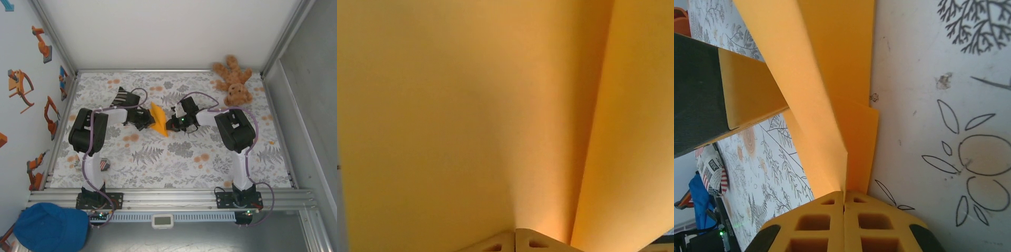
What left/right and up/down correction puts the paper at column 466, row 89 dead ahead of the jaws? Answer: 1.1 cm to the left and 5.3 cm up, roughly.
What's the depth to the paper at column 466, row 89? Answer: About 6.4 cm.
